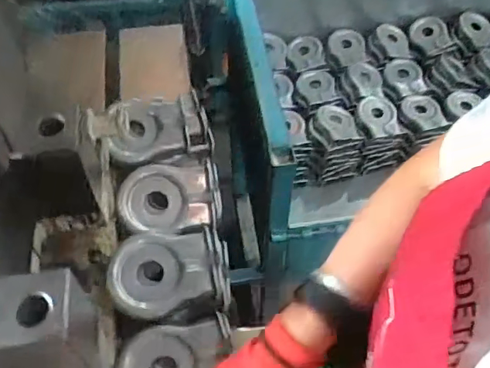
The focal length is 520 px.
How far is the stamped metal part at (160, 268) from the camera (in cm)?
60.8
